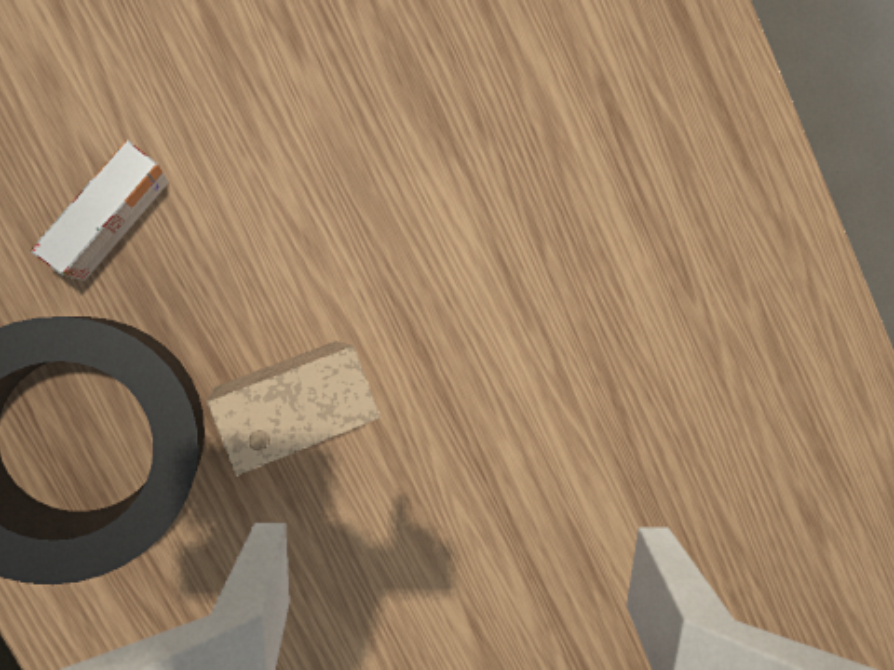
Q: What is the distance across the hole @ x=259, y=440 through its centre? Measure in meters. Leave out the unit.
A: 0.009
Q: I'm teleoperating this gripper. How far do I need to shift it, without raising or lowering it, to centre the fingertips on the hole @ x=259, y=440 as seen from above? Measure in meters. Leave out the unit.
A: 0.031
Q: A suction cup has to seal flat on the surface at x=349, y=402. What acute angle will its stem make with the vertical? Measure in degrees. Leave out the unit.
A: 0
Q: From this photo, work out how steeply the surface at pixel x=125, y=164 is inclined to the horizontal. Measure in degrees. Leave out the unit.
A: 0
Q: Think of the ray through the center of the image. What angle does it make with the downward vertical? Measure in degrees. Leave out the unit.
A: 15
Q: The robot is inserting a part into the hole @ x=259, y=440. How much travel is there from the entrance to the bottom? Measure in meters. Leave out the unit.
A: 0.003
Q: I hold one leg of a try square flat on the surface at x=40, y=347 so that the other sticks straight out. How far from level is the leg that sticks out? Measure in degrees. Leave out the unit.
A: 90
